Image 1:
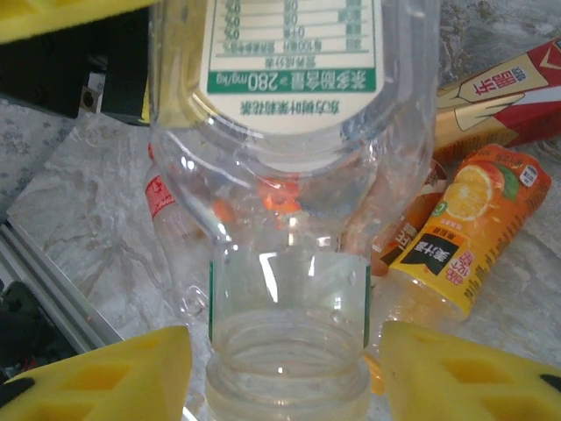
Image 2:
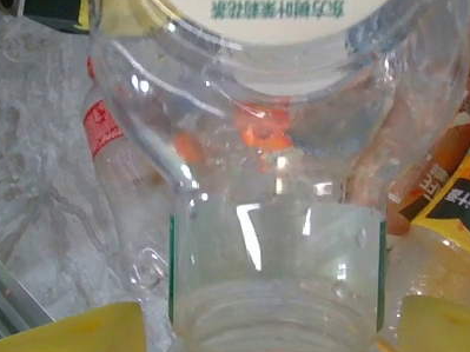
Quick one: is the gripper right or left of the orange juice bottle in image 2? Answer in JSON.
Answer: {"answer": "left"}
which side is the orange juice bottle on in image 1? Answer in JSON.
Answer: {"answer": "right"}
